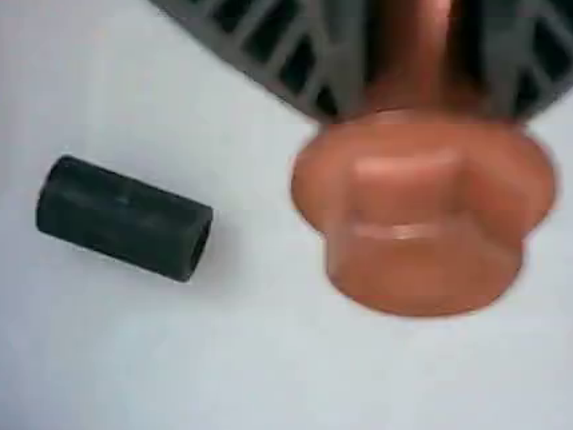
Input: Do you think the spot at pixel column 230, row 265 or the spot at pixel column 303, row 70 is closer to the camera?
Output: the spot at pixel column 303, row 70
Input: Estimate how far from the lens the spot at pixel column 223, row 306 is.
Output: 284 mm
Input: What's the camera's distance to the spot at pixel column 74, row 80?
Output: 277 mm
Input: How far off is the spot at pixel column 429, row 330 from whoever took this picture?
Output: 294 mm
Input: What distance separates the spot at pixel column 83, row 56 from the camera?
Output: 278 mm
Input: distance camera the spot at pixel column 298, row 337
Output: 287 mm
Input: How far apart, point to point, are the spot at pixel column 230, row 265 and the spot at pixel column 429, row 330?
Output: 101 mm
